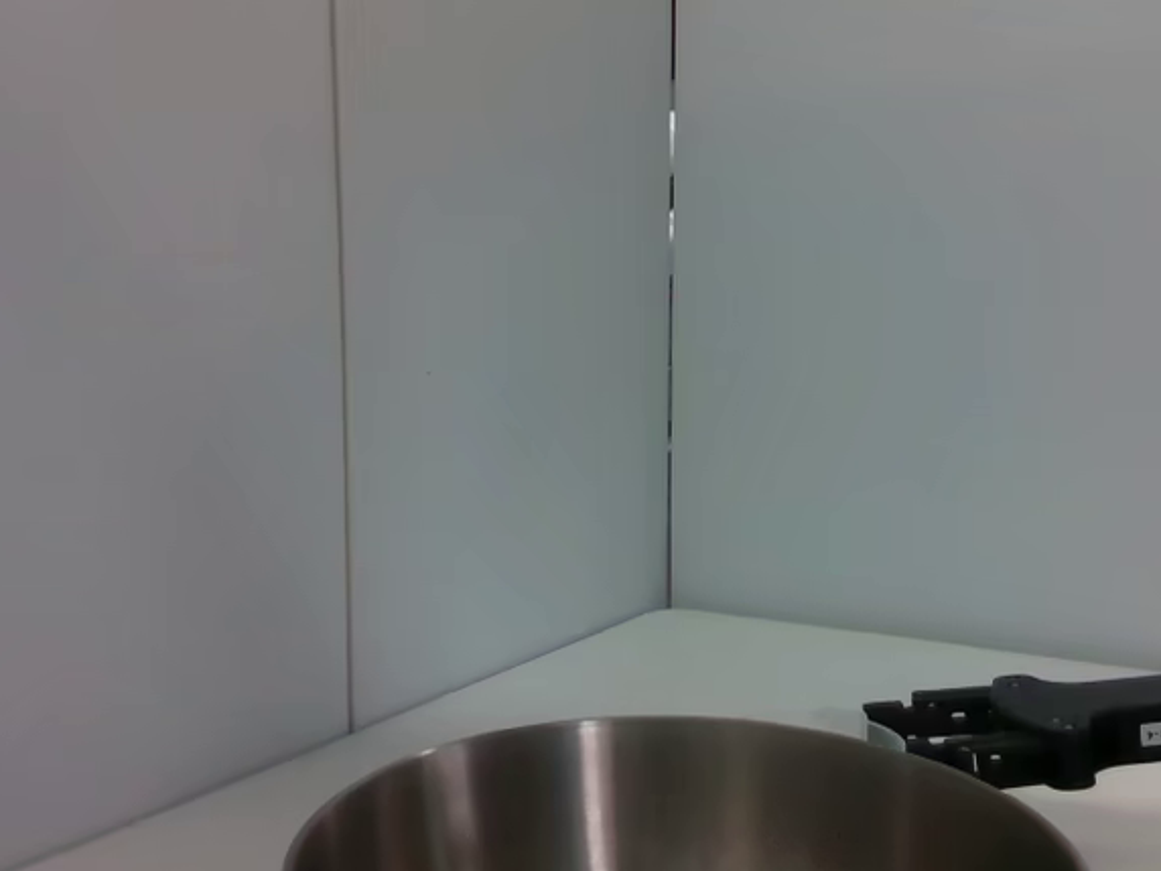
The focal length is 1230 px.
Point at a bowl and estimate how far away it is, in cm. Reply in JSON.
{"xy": [689, 843], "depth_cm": 44.0}
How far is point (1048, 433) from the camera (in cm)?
88.6
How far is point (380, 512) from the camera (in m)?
0.73
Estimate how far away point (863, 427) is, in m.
0.95
